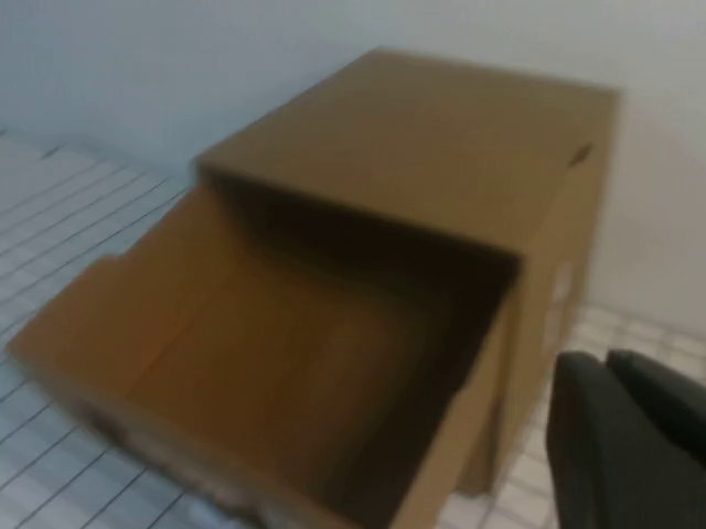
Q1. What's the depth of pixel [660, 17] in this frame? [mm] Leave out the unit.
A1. 594

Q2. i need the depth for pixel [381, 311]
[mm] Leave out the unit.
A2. 584

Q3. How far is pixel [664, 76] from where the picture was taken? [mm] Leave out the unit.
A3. 623

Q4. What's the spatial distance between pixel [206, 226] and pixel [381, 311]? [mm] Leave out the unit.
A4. 173

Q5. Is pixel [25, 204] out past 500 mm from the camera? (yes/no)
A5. Yes.

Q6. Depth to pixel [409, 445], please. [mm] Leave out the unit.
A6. 494

